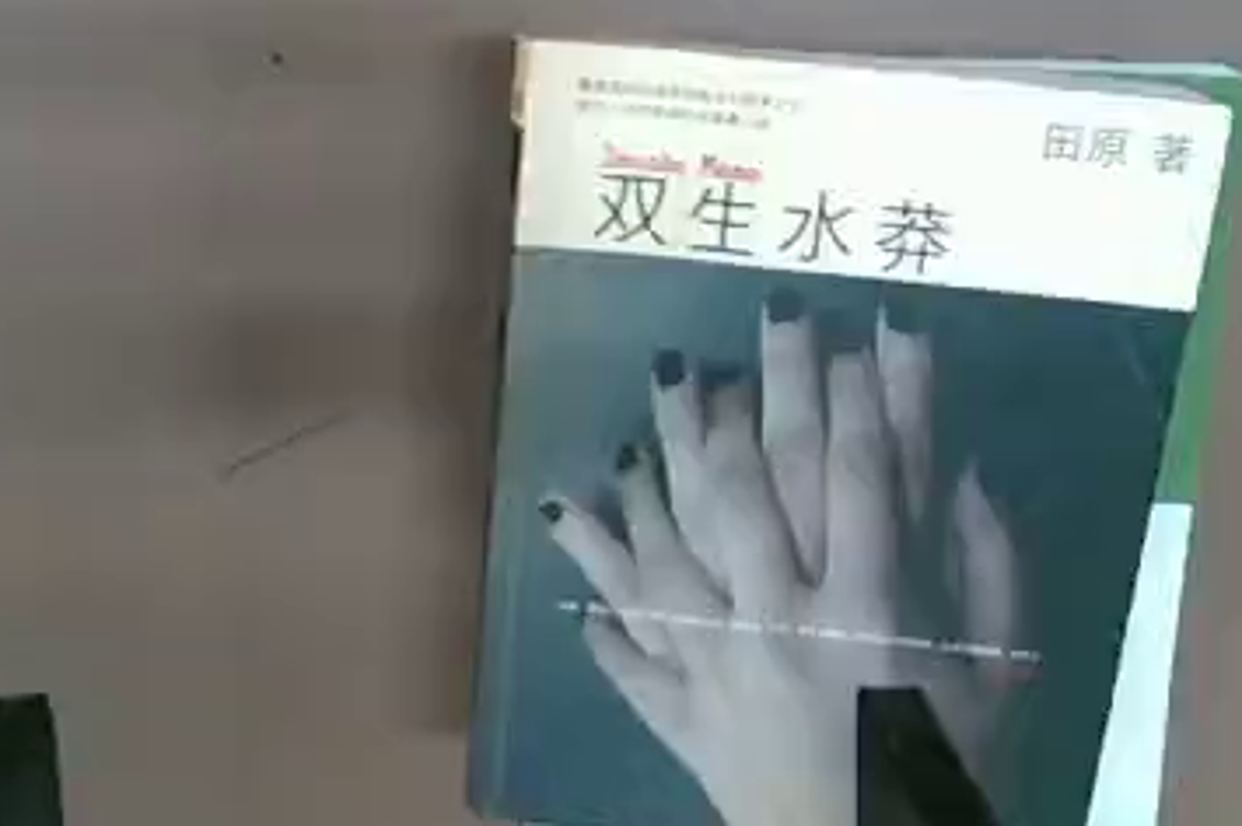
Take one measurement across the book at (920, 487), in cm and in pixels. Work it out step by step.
Physical size ≈ 18.5 cm
Edge pixels: (497, 458), (1191, 507)
Apparent size = √((1191 - 497)² + (507 - 458)²) = 696 px
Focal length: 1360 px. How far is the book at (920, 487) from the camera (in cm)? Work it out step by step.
Depth = focal length · physical size / apparent size = 1360 · 18.5 / 696 = 36.1 cm
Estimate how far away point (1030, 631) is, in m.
0.348
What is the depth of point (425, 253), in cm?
38.9
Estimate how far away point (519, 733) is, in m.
0.360
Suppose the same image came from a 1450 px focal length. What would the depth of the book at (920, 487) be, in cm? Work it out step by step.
Depth = focal length · physical size / apparent size = 1450 · 18.5 / 696 = 38.5 cm
